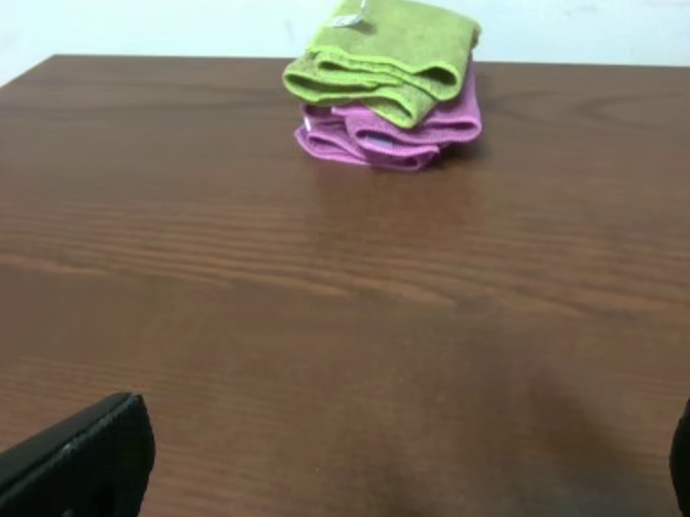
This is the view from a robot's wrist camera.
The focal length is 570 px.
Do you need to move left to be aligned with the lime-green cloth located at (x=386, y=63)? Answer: Yes.
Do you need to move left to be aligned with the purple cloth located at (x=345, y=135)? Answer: Yes.
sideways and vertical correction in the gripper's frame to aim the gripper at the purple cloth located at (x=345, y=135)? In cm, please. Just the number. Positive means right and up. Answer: -4.7, -5.7
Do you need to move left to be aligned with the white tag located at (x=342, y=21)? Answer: Yes.
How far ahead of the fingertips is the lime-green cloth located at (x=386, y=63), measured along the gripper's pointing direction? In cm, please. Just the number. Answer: 32.8
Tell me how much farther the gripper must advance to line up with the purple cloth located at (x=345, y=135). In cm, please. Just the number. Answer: 34.3
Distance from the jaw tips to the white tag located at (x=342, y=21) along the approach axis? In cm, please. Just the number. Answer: 38.4
